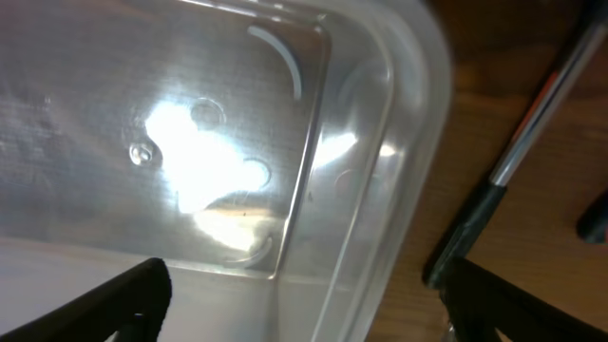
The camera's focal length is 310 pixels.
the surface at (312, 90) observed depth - 15cm
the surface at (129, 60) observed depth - 14cm
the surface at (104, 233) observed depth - 19cm
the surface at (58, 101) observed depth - 15cm
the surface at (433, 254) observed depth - 20cm
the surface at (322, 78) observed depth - 15cm
